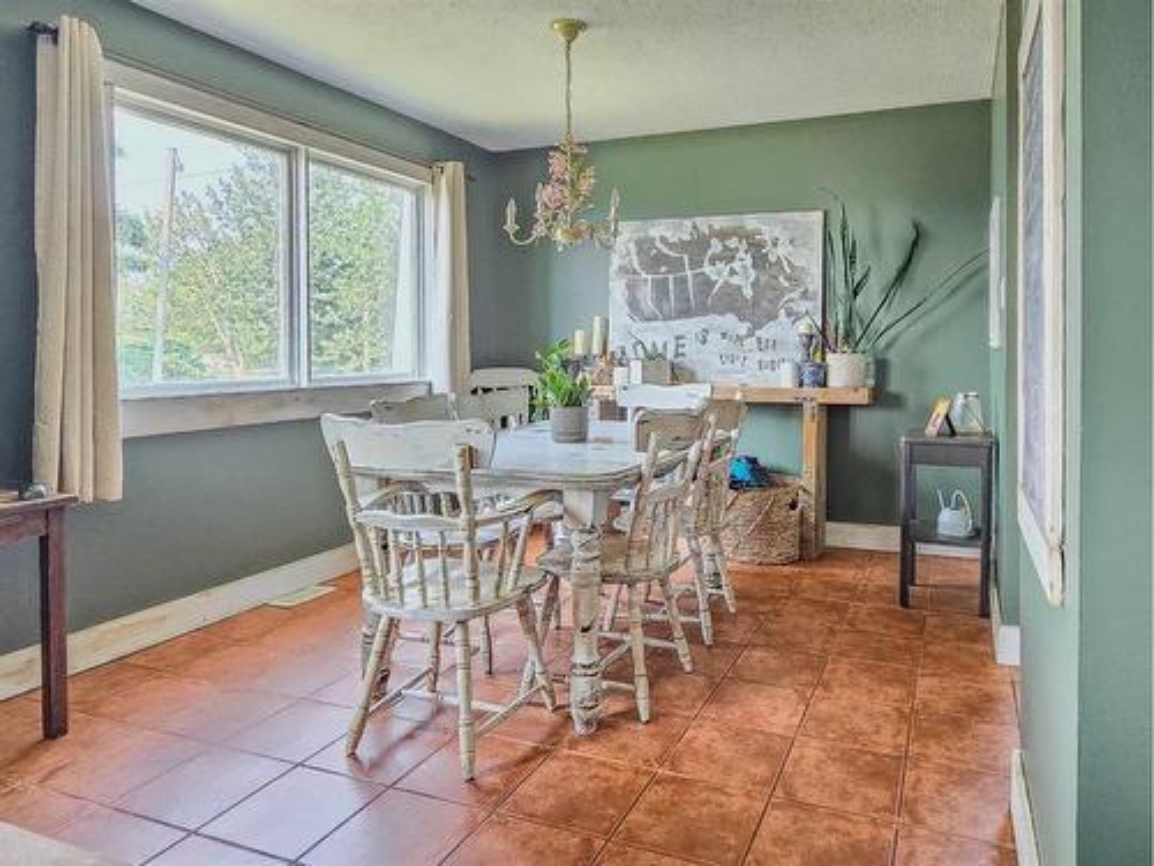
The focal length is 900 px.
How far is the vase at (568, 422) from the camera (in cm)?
331.4
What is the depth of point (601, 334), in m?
5.223
